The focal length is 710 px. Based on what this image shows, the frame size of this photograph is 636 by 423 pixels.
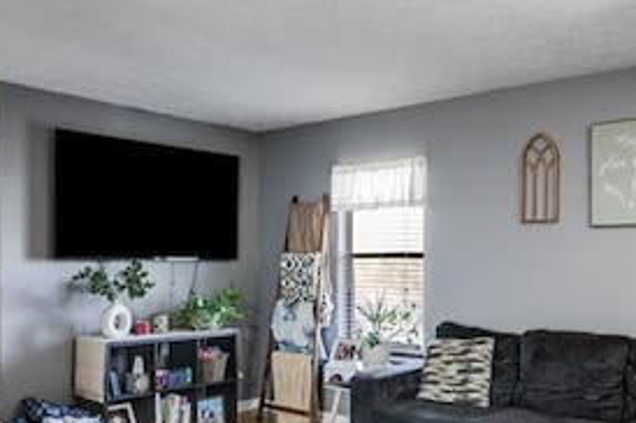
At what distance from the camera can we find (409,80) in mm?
4461

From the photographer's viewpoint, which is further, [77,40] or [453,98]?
[453,98]

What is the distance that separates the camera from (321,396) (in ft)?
18.1

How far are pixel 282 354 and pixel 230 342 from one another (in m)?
0.41

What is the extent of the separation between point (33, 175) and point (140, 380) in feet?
5.12

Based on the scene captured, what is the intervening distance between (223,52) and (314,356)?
253 centimetres

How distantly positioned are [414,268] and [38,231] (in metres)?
2.63

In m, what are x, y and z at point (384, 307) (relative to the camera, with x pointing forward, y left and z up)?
(5.26, -0.50, -0.73)

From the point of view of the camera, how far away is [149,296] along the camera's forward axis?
5.46 meters

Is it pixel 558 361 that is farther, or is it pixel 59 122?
pixel 59 122

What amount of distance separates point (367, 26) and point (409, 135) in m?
1.80

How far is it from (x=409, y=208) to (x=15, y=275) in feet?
9.01

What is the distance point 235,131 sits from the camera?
615 centimetres

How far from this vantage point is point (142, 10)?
3.30m

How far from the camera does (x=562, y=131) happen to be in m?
4.39

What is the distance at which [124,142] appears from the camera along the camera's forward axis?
525 cm

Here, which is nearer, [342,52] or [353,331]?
[342,52]

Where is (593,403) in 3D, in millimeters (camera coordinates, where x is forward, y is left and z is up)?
(3691, -1477, -1031)

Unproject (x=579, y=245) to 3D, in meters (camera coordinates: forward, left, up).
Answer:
(4.27, -1.59, -0.21)

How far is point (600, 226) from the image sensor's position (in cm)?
418

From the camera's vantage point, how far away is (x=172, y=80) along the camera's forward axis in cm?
455
